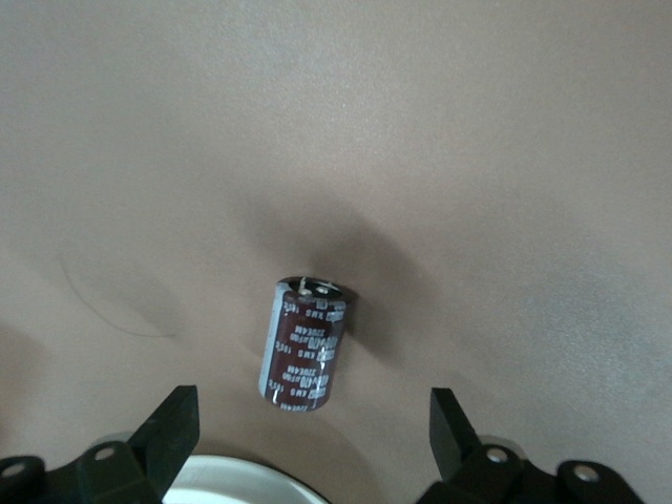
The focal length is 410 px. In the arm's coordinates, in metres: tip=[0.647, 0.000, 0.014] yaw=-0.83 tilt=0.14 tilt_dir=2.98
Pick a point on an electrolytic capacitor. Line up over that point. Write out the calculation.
Electrolytic capacitor: at (311, 307)
Going straight down, the gripper lands at: (313, 410)
Error right in the picture ≈ 0.002 m
Error up in the picture ≈ 0.045 m
Picture right, in the arm's axes = (cos(yaw), sin(yaw)) = (cos(-0.83), sin(-0.83)) = (0.675, -0.738)
Picture up, in the arm's axes = (-sin(yaw), cos(yaw)) = (0.738, 0.675)
Move = error right × picture right + error up × picture up = 0.002 × (0.675, -0.738) + 0.045 × (0.738, 0.675) = (0.035, 0.029) m
Target = tip + move = (0.647, 0.000) + (0.035, 0.029) = (0.682, 0.029) m
Distance to move = √(0.035² + 0.029²) = 0.045 m
Lined up to begin with (within 0.02 m)? 0.045 ≥ 0.02, so no
